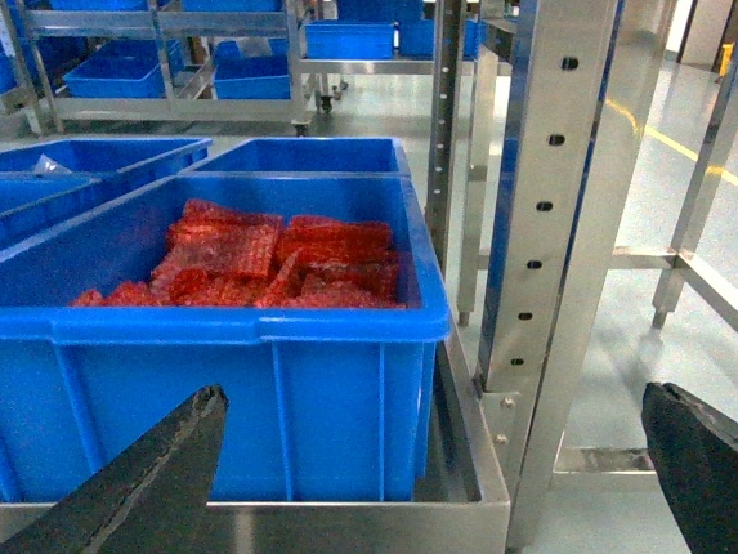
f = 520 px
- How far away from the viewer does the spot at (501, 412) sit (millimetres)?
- Approximately 494 millimetres.
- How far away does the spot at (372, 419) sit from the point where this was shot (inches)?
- Depth: 13.5 inches.
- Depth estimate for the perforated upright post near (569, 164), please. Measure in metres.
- About 0.368 metres from the camera.
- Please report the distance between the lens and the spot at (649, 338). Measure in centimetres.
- 106.2 centimetres, roughly.
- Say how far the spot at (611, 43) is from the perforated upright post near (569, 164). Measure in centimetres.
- Around 8.1 centimetres.
